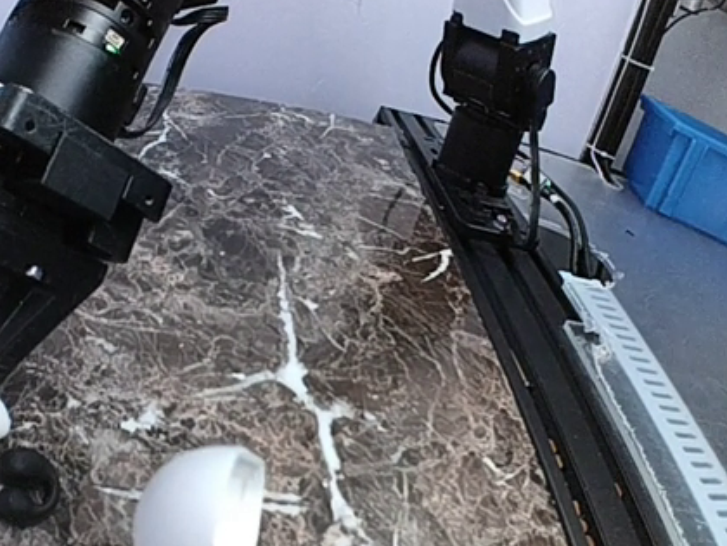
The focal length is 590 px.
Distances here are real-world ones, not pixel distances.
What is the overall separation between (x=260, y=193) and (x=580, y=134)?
0.505 m

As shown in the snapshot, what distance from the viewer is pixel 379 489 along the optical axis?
0.214 meters

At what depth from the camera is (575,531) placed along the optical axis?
22.0 cm

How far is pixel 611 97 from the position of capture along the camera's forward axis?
2.296ft

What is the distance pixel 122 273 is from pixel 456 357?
0.575 feet

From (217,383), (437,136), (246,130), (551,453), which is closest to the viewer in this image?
(217,383)

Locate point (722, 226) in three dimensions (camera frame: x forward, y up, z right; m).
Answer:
(0.654, 0.067, 0.451)

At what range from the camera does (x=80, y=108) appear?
16.7cm

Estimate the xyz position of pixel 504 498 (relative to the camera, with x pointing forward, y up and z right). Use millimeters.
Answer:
(226, -90, 59)

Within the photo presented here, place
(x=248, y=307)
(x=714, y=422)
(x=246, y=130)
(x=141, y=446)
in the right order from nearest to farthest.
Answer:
(x=141, y=446)
(x=248, y=307)
(x=714, y=422)
(x=246, y=130)

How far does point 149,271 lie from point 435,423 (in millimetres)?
160

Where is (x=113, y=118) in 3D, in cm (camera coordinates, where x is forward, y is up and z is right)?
(18.2, 5.3, -8.2)

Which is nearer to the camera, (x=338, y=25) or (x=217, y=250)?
(x=217, y=250)

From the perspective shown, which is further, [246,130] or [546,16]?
[246,130]

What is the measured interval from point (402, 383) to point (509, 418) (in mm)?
55

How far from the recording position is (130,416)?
207 millimetres

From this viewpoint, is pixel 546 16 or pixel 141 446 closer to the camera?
pixel 141 446

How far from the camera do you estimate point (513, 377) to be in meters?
0.300

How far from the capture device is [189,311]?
27.2cm

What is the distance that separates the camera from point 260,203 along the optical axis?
0.387m

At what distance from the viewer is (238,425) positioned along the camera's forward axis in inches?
8.67

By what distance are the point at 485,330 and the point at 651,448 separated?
0.113 m

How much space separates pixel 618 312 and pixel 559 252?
8.5cm
